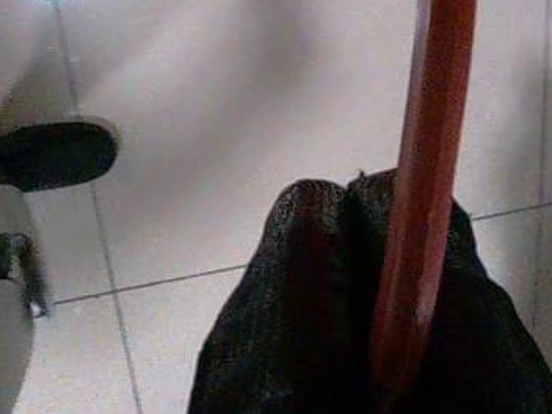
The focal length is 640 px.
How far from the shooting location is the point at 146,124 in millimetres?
637

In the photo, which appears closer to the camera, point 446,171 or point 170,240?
point 446,171

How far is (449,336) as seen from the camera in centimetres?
6.4

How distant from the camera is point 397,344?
0.204 ft

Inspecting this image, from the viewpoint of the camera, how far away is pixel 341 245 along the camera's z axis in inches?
2.97

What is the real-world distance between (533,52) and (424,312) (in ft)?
2.464

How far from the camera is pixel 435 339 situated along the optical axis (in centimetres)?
6.4

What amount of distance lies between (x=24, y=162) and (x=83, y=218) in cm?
8.8

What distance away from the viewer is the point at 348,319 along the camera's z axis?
6.6 centimetres

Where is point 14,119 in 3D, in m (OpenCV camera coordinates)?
(-0.254, -0.085, 0.613)

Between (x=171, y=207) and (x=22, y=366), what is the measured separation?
340 mm

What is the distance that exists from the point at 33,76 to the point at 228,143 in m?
0.201

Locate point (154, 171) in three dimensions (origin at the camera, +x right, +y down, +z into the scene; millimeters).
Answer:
(-126, -37, 657)

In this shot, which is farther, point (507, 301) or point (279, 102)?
point (279, 102)

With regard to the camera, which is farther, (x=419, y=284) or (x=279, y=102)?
(x=279, y=102)

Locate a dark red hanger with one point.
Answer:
(436, 49)

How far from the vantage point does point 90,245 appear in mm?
675

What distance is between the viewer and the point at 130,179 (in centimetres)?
65.5
